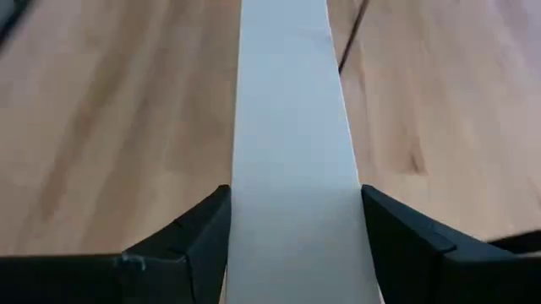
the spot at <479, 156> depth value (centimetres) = 24.1
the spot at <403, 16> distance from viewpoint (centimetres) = 32.0
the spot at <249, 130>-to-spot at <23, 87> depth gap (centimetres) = 13.9
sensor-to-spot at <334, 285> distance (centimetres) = 8.4
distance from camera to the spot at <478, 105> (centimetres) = 26.6
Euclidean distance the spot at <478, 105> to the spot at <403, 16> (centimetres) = 13.5
